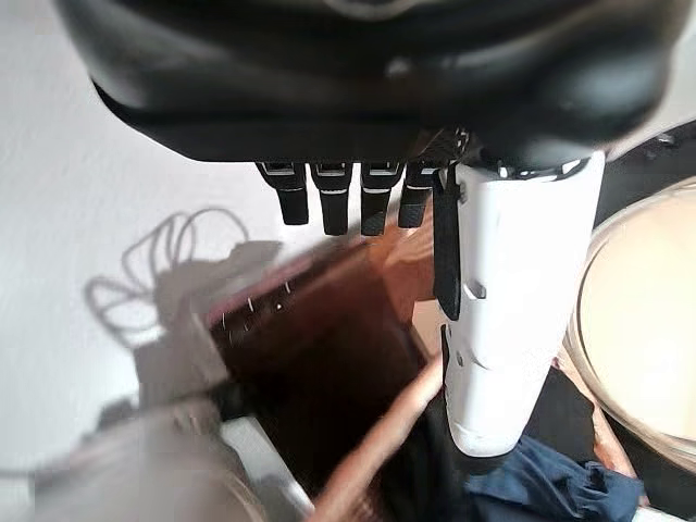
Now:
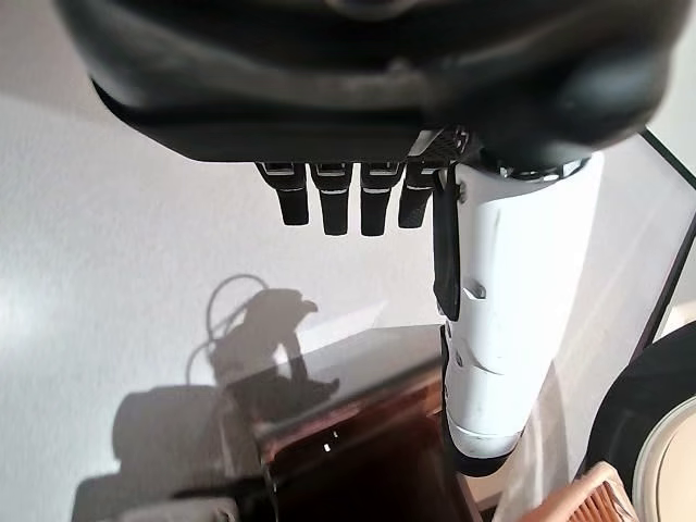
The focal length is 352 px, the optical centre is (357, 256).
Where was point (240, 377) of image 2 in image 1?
[205, 284]
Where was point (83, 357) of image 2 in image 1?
[29, 287]
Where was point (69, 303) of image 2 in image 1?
out of view
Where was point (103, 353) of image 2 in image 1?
[51, 281]
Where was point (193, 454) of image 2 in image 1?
[173, 357]
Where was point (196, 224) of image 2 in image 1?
[116, 134]
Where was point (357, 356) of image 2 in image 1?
[318, 248]
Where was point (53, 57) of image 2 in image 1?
out of view
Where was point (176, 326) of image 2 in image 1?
[124, 244]
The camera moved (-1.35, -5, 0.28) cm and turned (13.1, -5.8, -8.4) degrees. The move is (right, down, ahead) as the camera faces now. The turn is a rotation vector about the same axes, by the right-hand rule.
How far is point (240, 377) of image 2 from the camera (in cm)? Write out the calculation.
In image 1: (205, 284)
Lens distortion: small
With the camera's turn undone = (205, 284) rotated by (-13.1, 5.8, 8.4) degrees = (233, 345)
Parallax in y = 345 - 377 = -32 px
Pixels from centre = 345 - 256 = 89 px
Depth = (focal length * move down - pixels from centre * move ahead) / parallax = (352 * (-5) - 89 * 0.28) / (-32) = (-1760 - 24.92) / (-32) = -1784.92 / (-32) = 55.8 cm
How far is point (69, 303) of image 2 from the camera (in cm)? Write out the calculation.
In image 1: out of view, so can't triangulate
Depth ~ 51.2 cm
